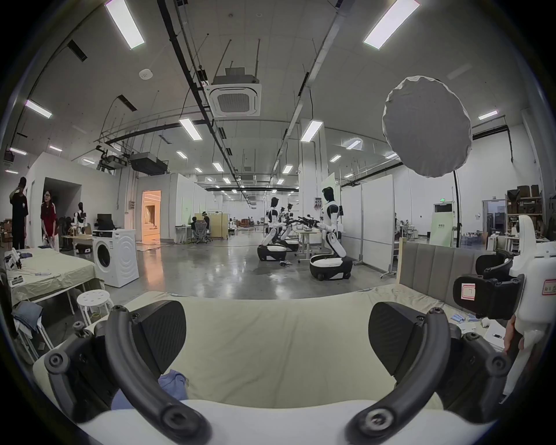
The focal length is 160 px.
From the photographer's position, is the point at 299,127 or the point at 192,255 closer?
the point at 192,255

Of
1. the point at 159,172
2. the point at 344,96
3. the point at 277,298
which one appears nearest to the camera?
the point at 277,298

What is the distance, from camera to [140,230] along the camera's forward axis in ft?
19.12

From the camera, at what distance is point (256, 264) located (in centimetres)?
369.3

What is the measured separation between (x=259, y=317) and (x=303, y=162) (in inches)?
252.71

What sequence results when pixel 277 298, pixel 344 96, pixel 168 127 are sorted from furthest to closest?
pixel 344 96 → pixel 168 127 → pixel 277 298

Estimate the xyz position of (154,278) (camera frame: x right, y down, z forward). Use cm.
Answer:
(-221.2, 98.4, 229.5)

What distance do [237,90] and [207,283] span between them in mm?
3391

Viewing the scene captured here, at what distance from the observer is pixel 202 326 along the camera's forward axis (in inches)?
25.57

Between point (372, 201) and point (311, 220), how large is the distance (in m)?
1.56

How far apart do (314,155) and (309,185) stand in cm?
135.3

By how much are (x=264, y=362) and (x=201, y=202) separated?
27.532 feet

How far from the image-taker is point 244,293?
2.16 m

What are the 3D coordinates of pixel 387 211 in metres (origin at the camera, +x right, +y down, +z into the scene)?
(1.981, -0.221, 2.556)

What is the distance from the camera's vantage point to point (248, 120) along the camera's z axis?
617.5 centimetres

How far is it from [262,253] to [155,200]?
19.907 feet

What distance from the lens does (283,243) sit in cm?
499.8

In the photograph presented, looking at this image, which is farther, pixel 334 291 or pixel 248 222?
pixel 248 222

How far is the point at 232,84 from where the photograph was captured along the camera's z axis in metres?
2.10

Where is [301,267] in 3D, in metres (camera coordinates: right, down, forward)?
(0.509, 0.954, 3.436)

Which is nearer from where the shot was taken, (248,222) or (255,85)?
(255,85)

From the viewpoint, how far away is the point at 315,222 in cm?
250.4

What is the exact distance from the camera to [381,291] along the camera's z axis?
1.00 meters
